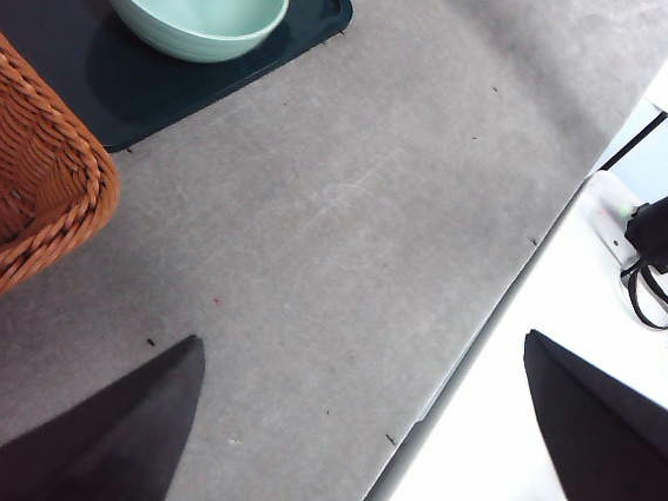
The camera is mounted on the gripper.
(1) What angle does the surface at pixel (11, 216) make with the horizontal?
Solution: 9°
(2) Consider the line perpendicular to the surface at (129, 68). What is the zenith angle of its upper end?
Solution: 3°
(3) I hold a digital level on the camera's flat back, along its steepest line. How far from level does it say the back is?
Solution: 31°
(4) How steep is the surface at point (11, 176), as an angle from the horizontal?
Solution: 61°
